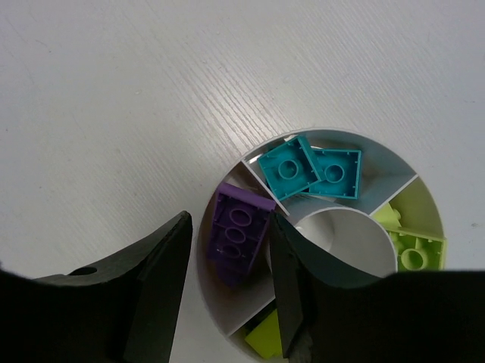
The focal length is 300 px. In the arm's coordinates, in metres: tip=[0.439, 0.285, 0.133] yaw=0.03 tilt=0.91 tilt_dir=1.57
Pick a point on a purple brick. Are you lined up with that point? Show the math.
Purple brick: pixel (239, 235)
Where the gripper would land if it went straight down: (230, 217)
Error right in the picture ≈ 0.006 m
Error up in the picture ≈ -0.010 m
Picture right, in the arm's axes = (cos(yaw), sin(yaw)) = (cos(0.03), sin(0.03)) = (1.000, 0.030)
Picture up, in the arm's axes = (-sin(yaw), cos(yaw)) = (-0.030, 1.000)
Move = error right × picture right + error up × picture up = 0.006 × (1.000, 0.030) + (-0.010) × (-0.030, 1.000) = (0.006, -0.010) m
Target = tip + move = (0.439, 0.285) + (0.006, -0.010) = (0.445, 0.275) m
Length of the move = √(0.006² + (-0.010)²) = 0.012 m
Lined up (within 0.02 m)? 0.012 < 0.02, so yes
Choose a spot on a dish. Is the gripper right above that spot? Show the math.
Dish: pixel (228, 318)
Where the gripper would land if it went straight down: (230, 217)
Error right in the picture ≈ 0.000 m
Error up in the picture ≈ -0.062 m
Picture right, in the arm's axes = (cos(yaw), sin(yaw)) = (cos(0.03), sin(0.03)) = (1.000, 0.030)
Picture up, in the arm's axes = (-sin(yaw), cos(yaw)) = (-0.030, 1.000)
Move = error right × picture right + error up × picture up = 0.000 × (1.000, 0.030) + (-0.062) × (-0.030, 1.000) = (0.002, -0.062) m
Target = tip + move = (0.439, 0.285) + (0.002, -0.062) = (0.441, 0.223) m
Length of the move = √(0.002² + (-0.062)²) = 0.062 m
Lined up (within 0.02 m)? 0.062 ≥ 0.02, so no
